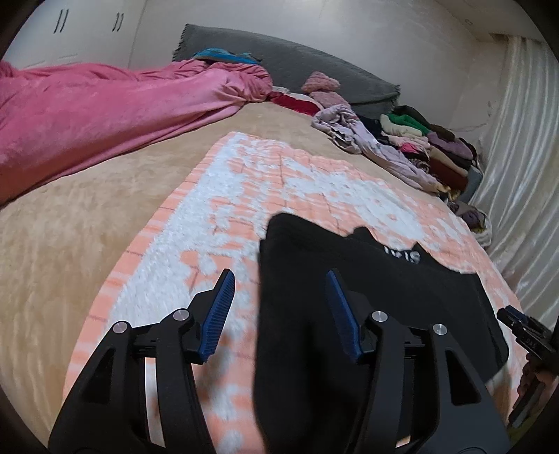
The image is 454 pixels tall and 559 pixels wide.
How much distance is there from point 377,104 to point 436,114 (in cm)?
88.1

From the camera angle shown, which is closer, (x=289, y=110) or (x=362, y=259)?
(x=362, y=259)

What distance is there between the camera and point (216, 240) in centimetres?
22.3

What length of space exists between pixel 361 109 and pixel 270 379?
2.11 meters

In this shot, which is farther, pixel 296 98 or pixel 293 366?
pixel 296 98

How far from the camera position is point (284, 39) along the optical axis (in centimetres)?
150.0

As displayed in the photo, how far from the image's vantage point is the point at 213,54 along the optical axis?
1319 millimetres

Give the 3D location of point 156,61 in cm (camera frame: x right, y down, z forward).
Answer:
(-133.4, -175.2, 155.7)

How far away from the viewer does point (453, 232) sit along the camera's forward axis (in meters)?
0.53

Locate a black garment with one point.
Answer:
[370, 290]

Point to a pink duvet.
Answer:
(91,115)

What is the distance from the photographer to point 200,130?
523mm

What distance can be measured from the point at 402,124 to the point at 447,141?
498 millimetres

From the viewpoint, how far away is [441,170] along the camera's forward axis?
1.45 meters

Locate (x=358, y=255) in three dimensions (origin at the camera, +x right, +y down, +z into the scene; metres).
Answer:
(0.080, 0.033, 0.207)

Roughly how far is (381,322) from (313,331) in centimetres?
9.6

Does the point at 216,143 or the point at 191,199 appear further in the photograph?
the point at 216,143

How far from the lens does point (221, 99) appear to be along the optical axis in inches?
25.30

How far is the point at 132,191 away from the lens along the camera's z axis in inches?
9.55
